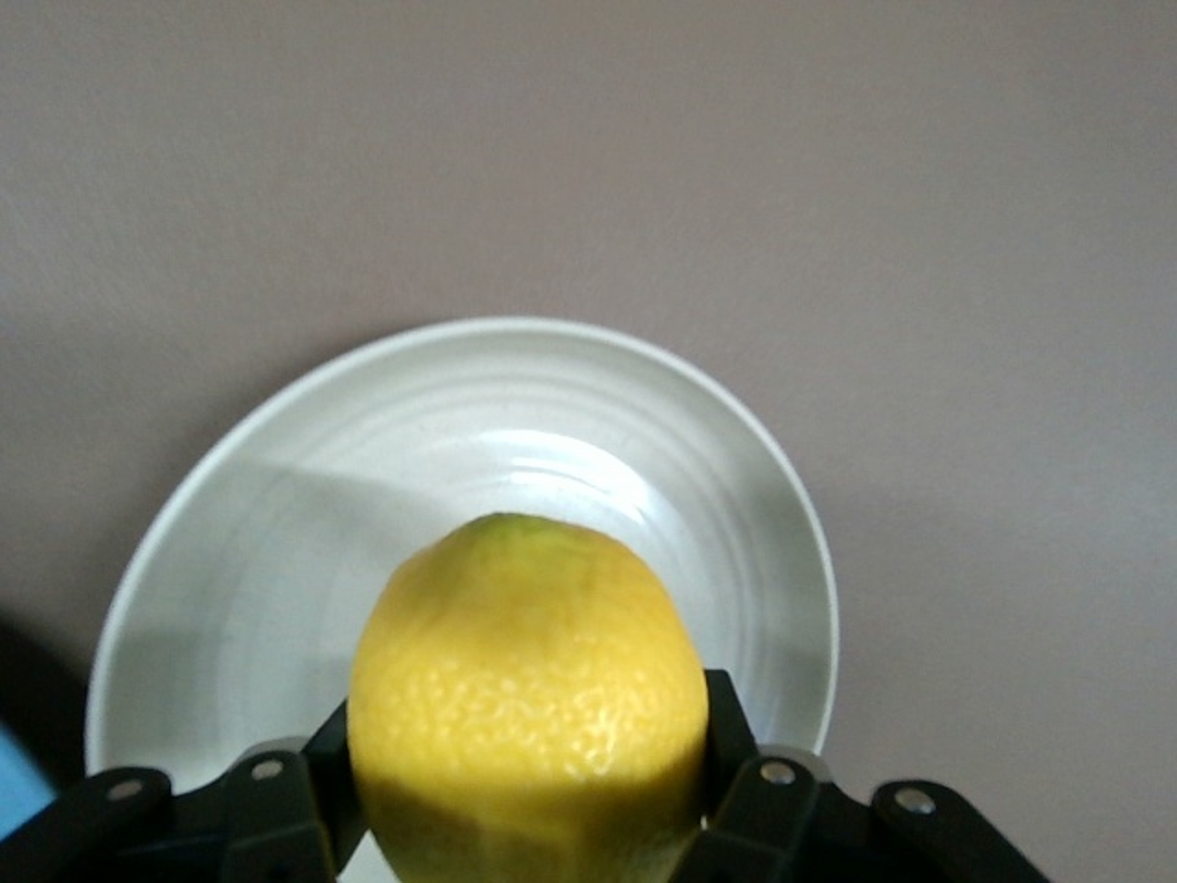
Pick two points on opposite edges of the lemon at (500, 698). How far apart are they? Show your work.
Actual size: about 5.9 cm
Edge pixels: (350, 698), (705, 698)
Apparent size = 705 - 350 = 355 px
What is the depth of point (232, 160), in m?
0.18
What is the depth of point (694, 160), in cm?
22.3
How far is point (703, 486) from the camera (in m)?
0.22
